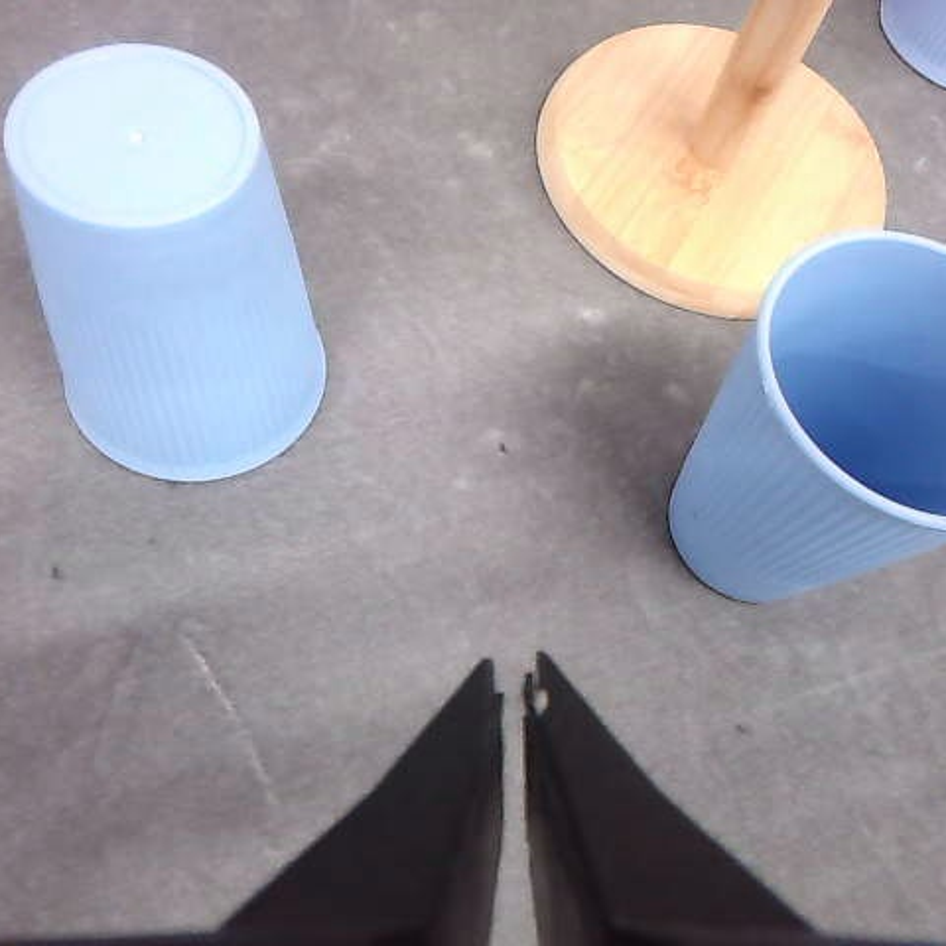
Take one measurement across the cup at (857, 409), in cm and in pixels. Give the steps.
True size ≈ 8.1 cm
Opposite edges: (806, 250), (905, 556)
Size in the image = √((905 - 806)² + (556 - 250)²) = 322 px
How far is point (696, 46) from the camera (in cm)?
40.5
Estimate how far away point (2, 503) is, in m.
0.28
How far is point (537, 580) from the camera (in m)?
0.30
